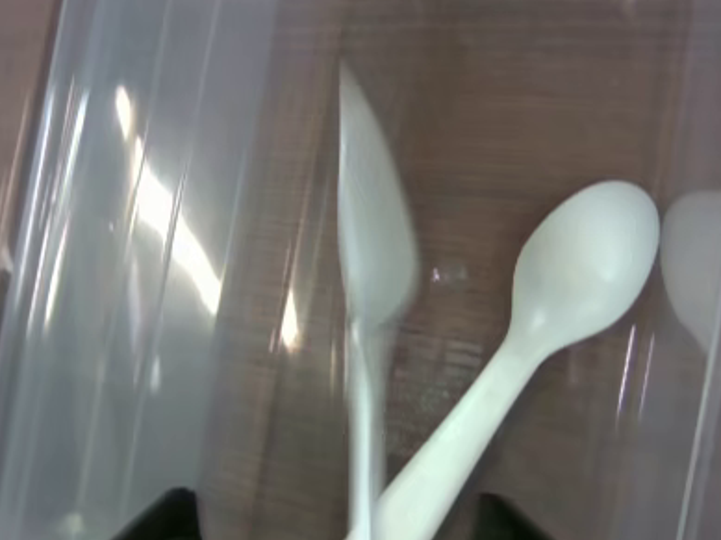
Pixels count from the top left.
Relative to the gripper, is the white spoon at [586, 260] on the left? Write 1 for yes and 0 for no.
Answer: 0
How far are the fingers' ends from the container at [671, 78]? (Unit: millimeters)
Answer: About 168 mm.
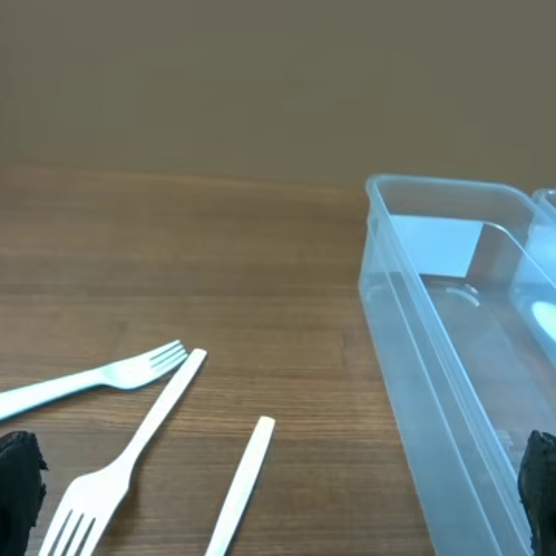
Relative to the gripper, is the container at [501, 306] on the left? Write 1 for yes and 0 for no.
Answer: 0
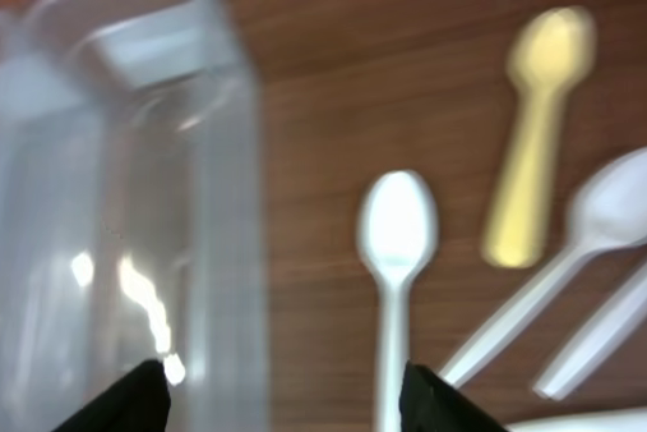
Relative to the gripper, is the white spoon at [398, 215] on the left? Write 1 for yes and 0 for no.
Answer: 0
